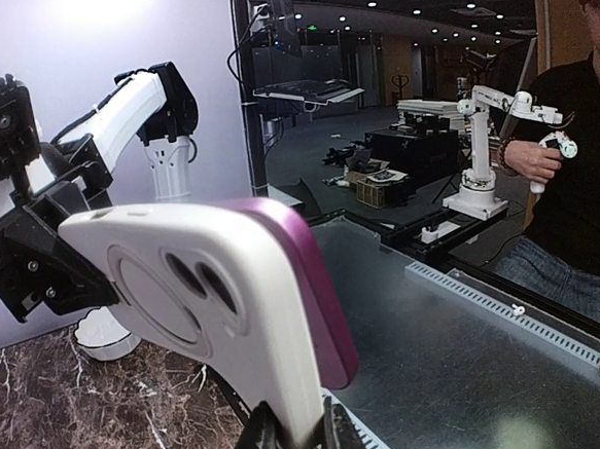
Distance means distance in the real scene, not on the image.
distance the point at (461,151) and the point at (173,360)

408.7cm.

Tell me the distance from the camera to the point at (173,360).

53.5cm.

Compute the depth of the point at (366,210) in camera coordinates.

306.4cm.

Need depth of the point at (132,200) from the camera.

70.2cm.

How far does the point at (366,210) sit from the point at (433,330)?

255.4cm.

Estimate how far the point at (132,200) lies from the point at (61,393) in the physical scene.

42.0cm.

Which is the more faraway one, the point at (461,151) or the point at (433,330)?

The point at (461,151).

